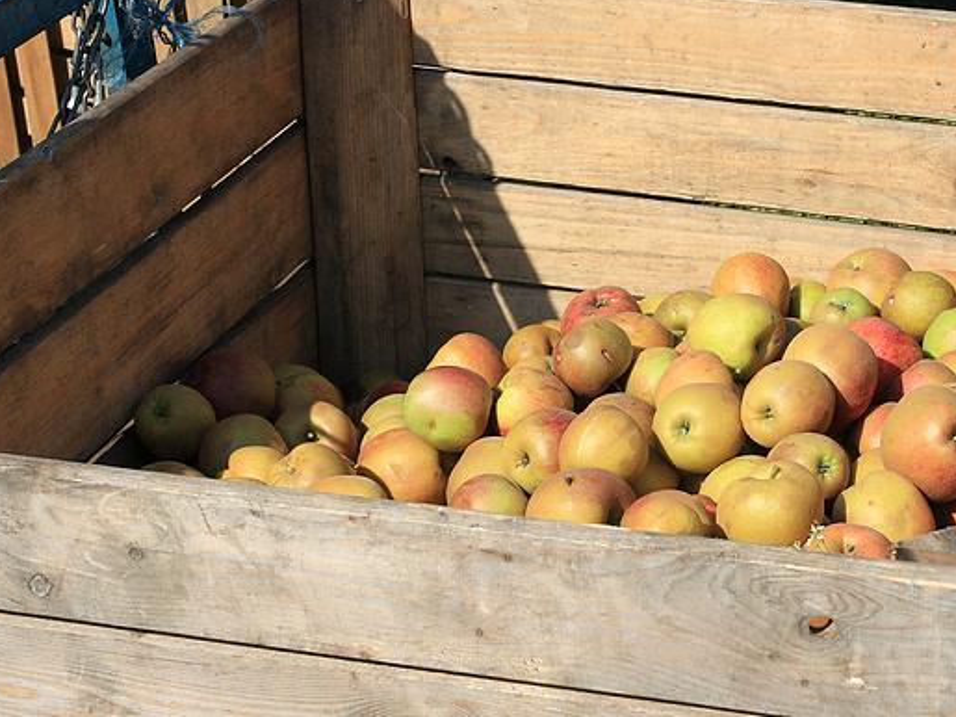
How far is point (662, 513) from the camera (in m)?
2.354
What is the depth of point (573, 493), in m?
2.418
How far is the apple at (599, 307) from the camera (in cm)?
324.4
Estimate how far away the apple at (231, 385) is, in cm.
303.5
